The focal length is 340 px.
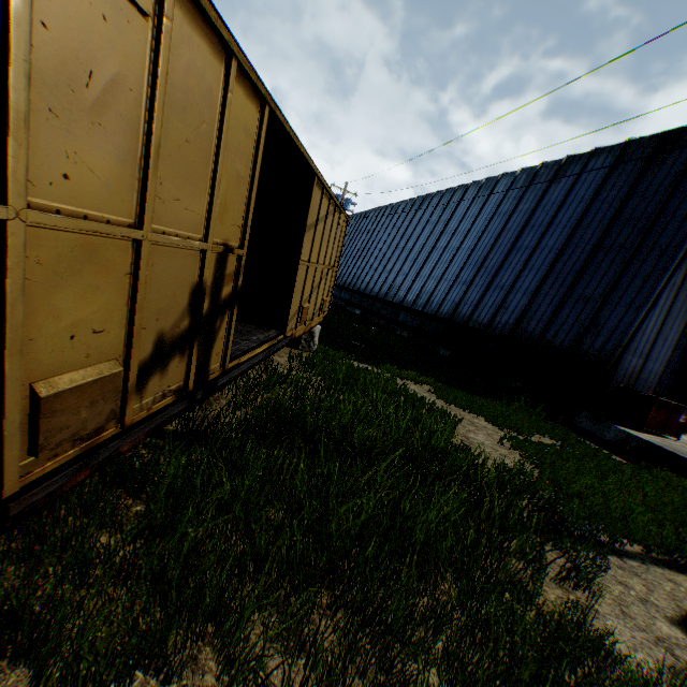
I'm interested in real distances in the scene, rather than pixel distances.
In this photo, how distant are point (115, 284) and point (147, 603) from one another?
6.51ft

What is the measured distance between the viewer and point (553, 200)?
1661cm

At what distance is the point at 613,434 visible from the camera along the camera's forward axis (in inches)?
406

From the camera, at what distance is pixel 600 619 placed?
10.5ft

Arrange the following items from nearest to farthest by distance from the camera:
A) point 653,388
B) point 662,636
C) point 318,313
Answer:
point 662,636 < point 318,313 < point 653,388

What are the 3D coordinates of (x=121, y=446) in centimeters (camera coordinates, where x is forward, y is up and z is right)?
(258, -77, -167)

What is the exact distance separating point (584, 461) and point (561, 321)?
7.43 m

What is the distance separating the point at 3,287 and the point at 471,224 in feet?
75.6

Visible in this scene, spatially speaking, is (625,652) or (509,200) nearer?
(625,652)

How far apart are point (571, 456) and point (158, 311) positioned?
8.94 meters

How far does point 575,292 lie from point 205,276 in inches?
575

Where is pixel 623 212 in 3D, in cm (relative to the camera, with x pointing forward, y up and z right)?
(1328, 508, 1081)

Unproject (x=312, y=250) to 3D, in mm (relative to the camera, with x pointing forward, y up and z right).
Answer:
(7352, 1987, -655)

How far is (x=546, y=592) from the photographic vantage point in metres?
3.34

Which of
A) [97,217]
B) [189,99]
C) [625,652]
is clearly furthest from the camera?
[625,652]

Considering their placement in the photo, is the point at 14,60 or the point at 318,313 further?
the point at 318,313

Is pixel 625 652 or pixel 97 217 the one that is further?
pixel 625 652

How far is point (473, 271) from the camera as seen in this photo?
1928 cm

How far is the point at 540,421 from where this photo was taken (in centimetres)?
1036

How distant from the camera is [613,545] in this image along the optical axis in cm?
440

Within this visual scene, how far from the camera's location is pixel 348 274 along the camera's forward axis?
36.7 metres

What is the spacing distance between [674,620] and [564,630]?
2.29m

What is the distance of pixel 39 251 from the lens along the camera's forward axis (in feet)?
5.73
